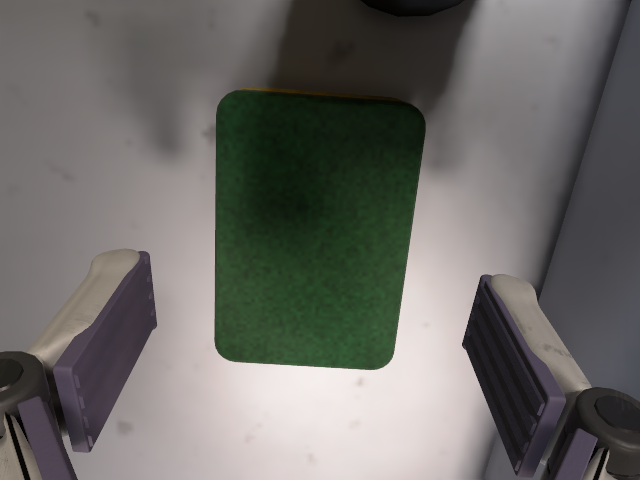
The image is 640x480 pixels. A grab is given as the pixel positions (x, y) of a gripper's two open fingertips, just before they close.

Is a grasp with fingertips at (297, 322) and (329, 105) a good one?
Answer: No

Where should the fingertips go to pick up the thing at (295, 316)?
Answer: [[195, 214], [428, 230]]

